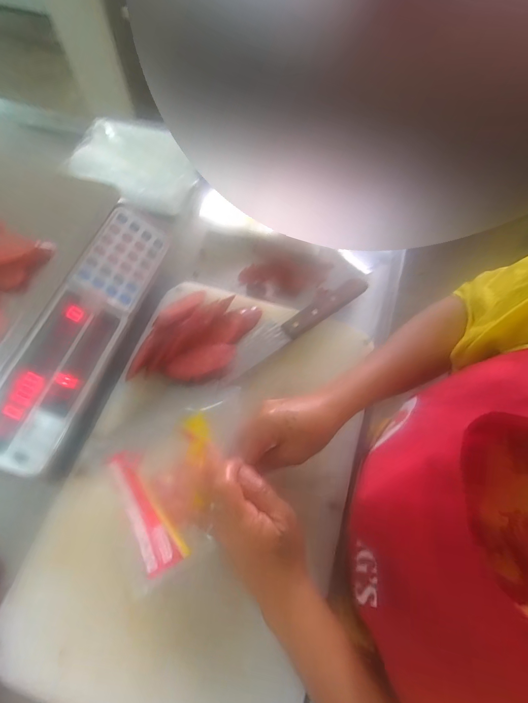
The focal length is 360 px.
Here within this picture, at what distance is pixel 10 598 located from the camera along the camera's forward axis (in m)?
0.352

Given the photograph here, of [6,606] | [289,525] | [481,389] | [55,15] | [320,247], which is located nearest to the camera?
[481,389]

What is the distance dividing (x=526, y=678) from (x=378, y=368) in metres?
0.240

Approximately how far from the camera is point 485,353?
0.315 metres

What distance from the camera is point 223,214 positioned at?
0.561 metres

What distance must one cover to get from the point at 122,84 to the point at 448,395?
1.862m

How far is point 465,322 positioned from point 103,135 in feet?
2.080

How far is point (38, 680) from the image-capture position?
0.323 m

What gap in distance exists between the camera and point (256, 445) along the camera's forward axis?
1.109ft

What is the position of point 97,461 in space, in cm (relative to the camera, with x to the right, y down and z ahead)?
(-18.4, 12.1, 40.2)

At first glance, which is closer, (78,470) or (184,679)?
(184,679)

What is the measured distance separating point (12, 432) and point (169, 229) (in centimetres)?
36.4

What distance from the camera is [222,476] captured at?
30.9 centimetres

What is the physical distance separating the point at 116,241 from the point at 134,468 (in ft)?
0.941

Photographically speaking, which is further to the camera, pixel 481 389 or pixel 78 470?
pixel 78 470

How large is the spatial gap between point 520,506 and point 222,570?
0.880ft

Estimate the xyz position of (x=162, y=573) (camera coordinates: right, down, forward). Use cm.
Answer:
(-9.9, 21.6, 35.5)

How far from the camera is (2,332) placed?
0.384 meters

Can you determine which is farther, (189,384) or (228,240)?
(228,240)

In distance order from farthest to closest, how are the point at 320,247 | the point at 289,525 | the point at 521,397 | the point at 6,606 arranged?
the point at 320,247
the point at 6,606
the point at 289,525
the point at 521,397

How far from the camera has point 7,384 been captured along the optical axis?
1.260 ft

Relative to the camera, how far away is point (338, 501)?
1.269 ft

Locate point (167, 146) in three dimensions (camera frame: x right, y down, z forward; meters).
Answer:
(-0.156, -0.330, 0.588)
